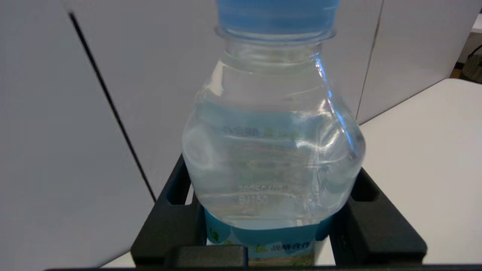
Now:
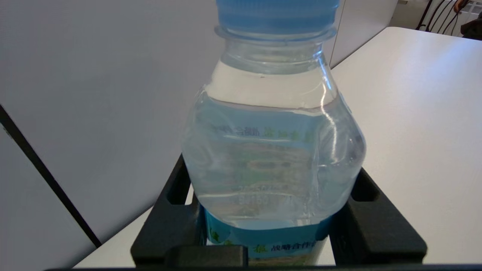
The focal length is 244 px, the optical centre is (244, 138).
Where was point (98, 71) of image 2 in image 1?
[174, 153]
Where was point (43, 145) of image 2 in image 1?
[149, 184]
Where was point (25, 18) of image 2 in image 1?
[150, 139]
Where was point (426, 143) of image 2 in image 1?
[404, 209]
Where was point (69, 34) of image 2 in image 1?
[164, 141]
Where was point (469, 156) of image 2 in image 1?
[437, 228]
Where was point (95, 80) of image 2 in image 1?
[173, 157]
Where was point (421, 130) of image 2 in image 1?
[407, 197]
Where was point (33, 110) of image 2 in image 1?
[147, 170]
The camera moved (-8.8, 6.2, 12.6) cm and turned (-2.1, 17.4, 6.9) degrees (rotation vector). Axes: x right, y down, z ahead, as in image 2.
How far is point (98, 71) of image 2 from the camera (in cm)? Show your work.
Same point in image 1: (174, 153)
Lens distortion: small
Corrected for the turn = (174, 153) rotated by (2.1, -17.4, -6.9) degrees = (86, 160)
Parallax in y = 160 − 71 = 89 px
Pixels from centre = 160 − 138 = 22 px
Depth = (focal length × move down − pixels from centre × move ahead) ÷ parallax = (244 × 6.2 − 22 × 12.6) ÷ 89 = (1512.8 − 277.2) ÷ 89 = 1235.6 ÷ 89 = 13.9 cm
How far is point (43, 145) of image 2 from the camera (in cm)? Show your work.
Same point in image 1: (149, 184)
Lens distortion: small
Corrected for the turn = (149, 184) rotated by (2.1, -17.4, -6.9) degrees = (58, 201)
Parallax in y = 201 − 145 = 56 px
Pixels from centre = 201 − 138 = 63 px
Depth = (focal length × move down − pixels from centre × move ahead) ÷ parallax = (244 × 6.2 − 63 × 12.6) ÷ 56 = (1512.8 − 793.8) ÷ 56 = 719 ÷ 56 = 12.8 cm
